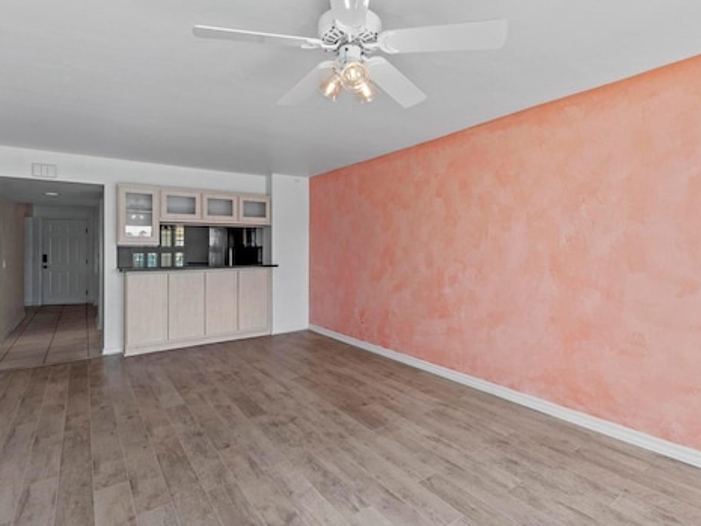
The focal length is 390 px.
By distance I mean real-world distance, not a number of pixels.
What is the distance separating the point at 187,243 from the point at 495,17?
186 inches

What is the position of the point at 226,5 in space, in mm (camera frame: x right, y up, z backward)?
(-540, 1127, -1654)

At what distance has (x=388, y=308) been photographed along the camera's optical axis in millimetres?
4414

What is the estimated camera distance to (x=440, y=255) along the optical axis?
3.76 metres

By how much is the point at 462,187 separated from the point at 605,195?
1205mm

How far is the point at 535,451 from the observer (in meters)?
2.42

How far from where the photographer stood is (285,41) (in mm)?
1535

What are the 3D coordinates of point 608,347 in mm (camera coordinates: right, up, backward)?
(1704, -553, -2597)

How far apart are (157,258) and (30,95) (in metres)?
2.64

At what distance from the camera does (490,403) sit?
3.14m

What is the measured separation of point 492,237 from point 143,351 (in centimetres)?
399

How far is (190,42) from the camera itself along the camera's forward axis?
1.97m

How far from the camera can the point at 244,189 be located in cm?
552

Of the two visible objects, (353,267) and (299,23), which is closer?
(299,23)

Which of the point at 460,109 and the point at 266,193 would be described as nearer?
the point at 460,109

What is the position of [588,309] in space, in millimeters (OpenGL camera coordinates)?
(1637, -316, -2691)

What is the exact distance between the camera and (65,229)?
8.13m

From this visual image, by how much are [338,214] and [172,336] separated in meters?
2.54

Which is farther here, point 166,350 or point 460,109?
point 166,350

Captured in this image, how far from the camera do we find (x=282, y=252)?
5628 millimetres

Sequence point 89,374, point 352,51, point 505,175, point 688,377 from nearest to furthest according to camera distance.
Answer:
point 352,51
point 688,377
point 505,175
point 89,374

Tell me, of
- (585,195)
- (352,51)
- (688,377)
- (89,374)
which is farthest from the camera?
(89,374)

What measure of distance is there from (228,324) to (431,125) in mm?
3515
